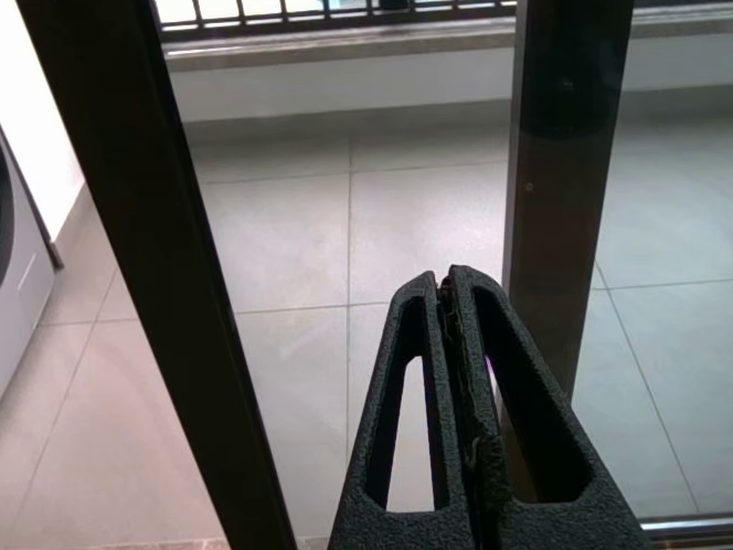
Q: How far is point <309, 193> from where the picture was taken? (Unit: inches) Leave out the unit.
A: 85.3
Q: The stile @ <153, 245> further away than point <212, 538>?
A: No.
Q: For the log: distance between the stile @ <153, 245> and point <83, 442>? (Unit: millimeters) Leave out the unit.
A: 1014
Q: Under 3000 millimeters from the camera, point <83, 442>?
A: Yes.
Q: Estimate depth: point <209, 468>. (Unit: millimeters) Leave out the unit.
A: 918
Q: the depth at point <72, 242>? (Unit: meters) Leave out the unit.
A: 2.016
